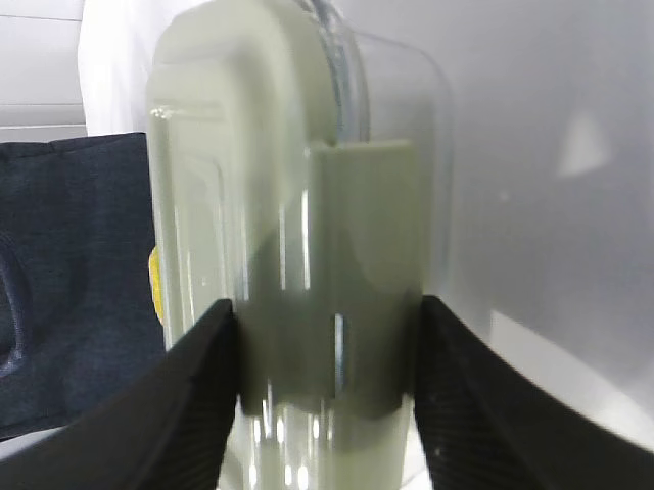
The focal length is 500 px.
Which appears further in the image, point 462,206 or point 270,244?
point 462,206

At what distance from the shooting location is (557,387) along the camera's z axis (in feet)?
0.377

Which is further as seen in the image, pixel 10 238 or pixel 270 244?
pixel 10 238

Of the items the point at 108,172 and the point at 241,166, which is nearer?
the point at 241,166

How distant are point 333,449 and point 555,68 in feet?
0.298

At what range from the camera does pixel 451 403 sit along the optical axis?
0.089 meters

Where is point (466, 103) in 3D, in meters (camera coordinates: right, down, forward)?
(0.035, -0.031, 0.127)

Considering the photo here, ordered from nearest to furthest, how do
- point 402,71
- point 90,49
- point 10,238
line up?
point 402,71, point 10,238, point 90,49

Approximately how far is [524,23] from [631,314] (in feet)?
0.210

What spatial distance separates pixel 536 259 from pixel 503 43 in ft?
0.163

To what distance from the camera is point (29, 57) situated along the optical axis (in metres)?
0.821

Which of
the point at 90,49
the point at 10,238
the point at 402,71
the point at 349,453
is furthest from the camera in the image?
the point at 90,49

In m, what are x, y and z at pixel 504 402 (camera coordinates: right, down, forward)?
(0.026, 0.027, 0.076)

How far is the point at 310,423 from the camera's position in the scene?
103 mm

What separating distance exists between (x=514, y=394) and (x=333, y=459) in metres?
0.043

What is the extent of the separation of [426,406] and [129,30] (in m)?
0.468

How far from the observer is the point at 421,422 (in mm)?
110

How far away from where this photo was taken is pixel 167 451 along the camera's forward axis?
2.58 inches

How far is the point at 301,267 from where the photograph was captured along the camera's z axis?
94 mm

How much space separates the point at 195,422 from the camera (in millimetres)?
80

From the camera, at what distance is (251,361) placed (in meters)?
0.108

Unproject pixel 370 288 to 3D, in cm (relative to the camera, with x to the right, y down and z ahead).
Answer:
(0.8, 1.2, 9.6)

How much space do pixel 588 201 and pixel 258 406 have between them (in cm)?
8.2
